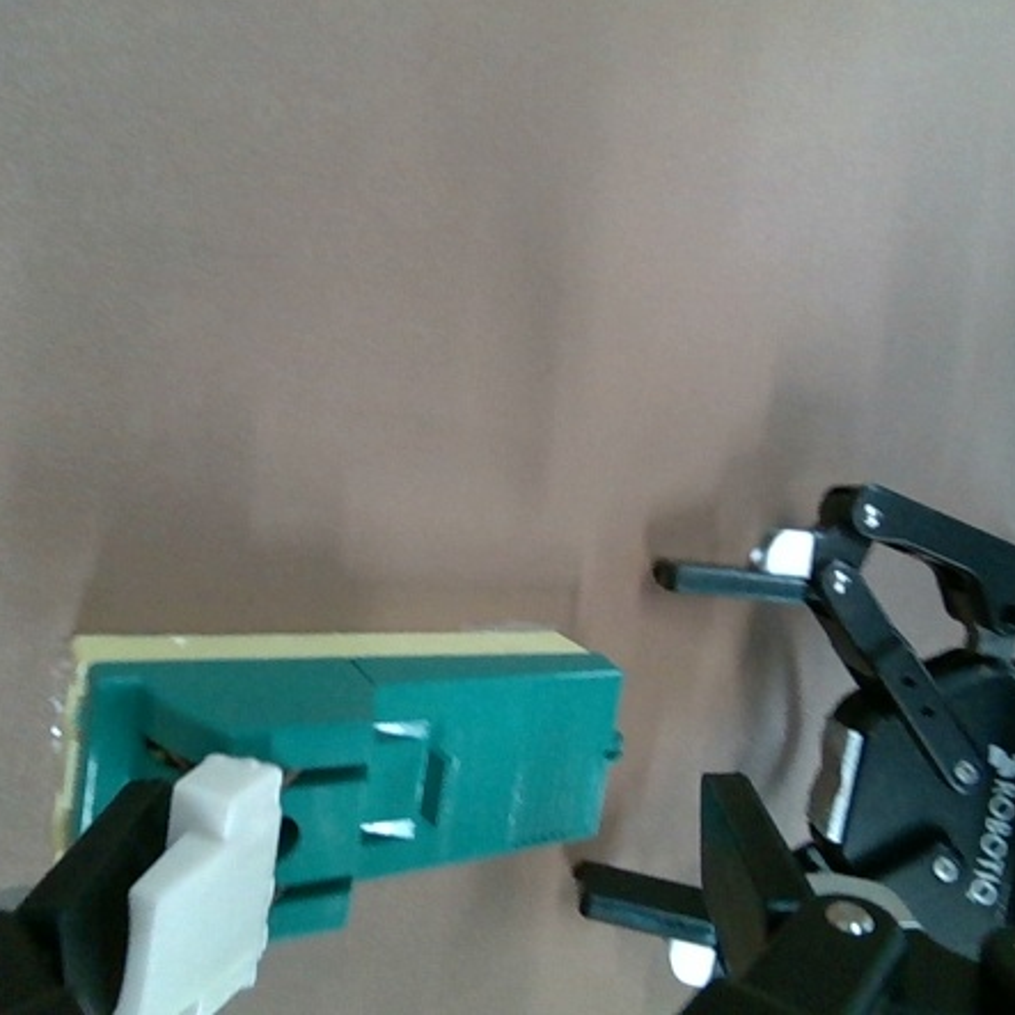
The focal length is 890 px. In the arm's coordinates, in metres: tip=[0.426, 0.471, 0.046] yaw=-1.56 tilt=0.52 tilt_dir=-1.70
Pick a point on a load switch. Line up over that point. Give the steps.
Load switch: pixel (381, 775)
Going straight down, the gripper lands at: (402, 750)
Error right in the image ≈ -0.005 m
Error up in the image ≈ -0.003 m
Image right, in the arm's axes = (cos(yaw), sin(yaw)) = (cos(-1.56), sin(-1.56)) = (0.011, -1.000)
Image up, in the arm's axes = (-sin(yaw), cos(yaw)) = (1.000, 0.011)
Move = error right * image right + error up * image up = -0.005 * (0.011, -1.000) + (-0.003) * (1.000, 0.011) = (-0.003, 0.005) m
Goal = tip + move = (0.426, 0.471) + (-0.003, 0.005) = (0.423, 0.476) m
Length of the move = sqrt((-0.003)^2 + 0.005^2) = 0.006 m
Lined up before moving (within 0.02 m)? 0.006 < 0.02, so yes
